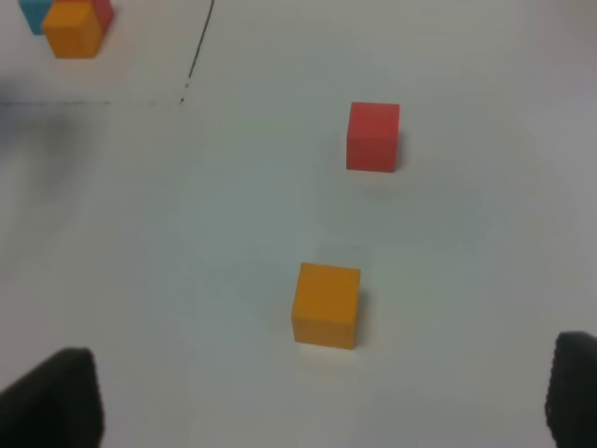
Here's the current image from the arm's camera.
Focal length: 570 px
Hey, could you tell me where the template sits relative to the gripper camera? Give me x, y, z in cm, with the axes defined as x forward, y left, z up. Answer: (54.0, 21.7, 19.0)
